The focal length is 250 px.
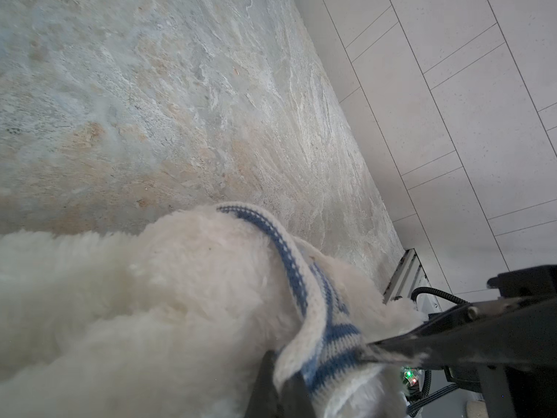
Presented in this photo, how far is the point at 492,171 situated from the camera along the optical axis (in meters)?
0.529

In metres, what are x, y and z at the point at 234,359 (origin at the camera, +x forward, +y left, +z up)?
(0.079, 0.014, -0.046)

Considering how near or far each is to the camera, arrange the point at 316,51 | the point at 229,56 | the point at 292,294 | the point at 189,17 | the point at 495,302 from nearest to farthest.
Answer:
the point at 292,294
the point at 495,302
the point at 189,17
the point at 229,56
the point at 316,51

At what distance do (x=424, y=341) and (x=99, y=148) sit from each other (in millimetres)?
241

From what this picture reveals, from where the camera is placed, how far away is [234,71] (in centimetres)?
35.5

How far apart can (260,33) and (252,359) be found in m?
0.498

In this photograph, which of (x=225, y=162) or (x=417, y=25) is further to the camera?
(x=417, y=25)

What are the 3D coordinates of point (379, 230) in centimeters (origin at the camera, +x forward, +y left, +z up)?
(53.2, -21.8, -4.6)

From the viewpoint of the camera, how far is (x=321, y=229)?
377 millimetres

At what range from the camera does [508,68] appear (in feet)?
1.592

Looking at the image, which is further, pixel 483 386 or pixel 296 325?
pixel 483 386

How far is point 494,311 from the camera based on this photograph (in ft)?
0.373

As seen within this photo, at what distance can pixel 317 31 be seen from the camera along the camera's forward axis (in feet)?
2.207

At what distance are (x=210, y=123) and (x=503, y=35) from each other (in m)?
0.581

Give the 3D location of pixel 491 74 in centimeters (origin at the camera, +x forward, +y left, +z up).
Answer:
(50.0, -42.3, 24.7)

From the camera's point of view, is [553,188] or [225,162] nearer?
[225,162]

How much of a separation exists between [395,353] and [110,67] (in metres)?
0.292

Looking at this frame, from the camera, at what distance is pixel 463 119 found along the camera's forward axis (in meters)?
0.538

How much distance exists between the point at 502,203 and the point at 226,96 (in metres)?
0.601

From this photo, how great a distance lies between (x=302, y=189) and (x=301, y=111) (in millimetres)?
161

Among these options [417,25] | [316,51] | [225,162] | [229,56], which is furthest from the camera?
[316,51]

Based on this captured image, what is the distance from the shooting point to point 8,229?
0.144 m

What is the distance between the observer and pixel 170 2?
1.021ft
